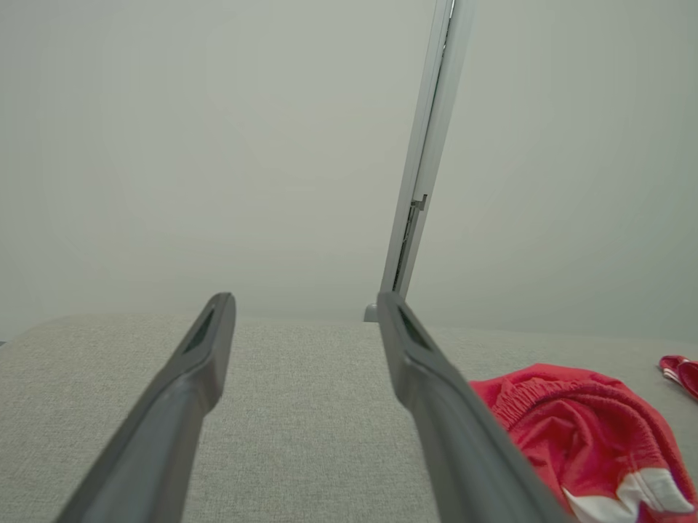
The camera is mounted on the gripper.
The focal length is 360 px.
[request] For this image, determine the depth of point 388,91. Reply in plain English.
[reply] The camera is 71.1 cm from point 388,91.
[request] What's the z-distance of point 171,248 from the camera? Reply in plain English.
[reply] 74.6 cm.
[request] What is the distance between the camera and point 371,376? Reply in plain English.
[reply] 37.8 cm.
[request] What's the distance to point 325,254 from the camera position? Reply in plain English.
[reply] I'd say 80.8 cm.
